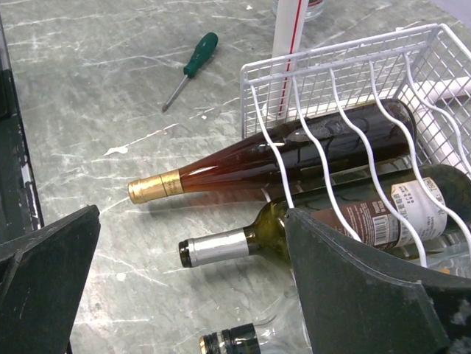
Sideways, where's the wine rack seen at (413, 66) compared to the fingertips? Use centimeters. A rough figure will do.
23 centimeters to the right

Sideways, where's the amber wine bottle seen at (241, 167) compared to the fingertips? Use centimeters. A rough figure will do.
5 centimeters to the right

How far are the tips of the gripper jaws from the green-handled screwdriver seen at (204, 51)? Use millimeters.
415 millimeters

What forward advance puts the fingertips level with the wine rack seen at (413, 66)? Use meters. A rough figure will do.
0.23 meters

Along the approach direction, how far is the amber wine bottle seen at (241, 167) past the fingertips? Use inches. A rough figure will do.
6 inches

